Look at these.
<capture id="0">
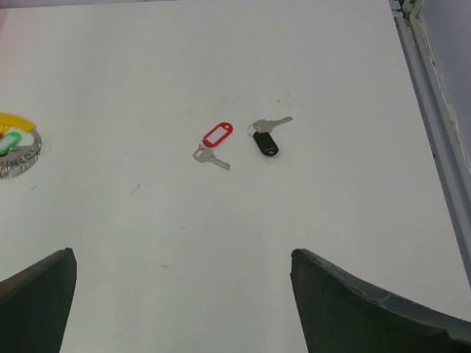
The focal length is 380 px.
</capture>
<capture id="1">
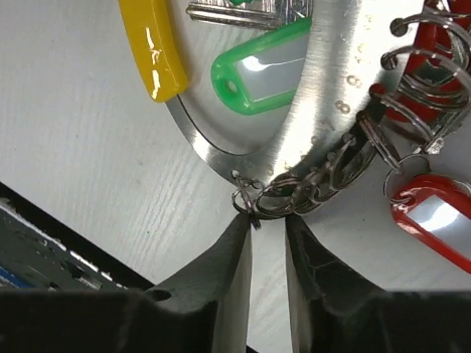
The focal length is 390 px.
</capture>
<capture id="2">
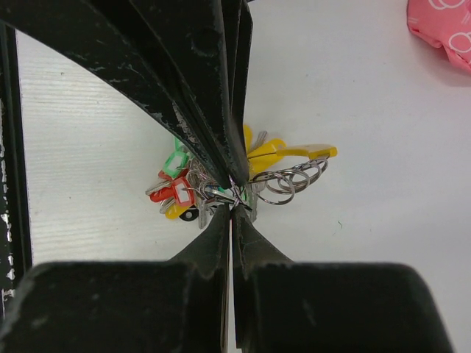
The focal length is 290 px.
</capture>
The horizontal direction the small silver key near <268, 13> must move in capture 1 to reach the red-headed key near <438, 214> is right.
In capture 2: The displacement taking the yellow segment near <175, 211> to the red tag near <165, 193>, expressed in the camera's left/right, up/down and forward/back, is 8 mm left, 17 mm up and 3 mm back.
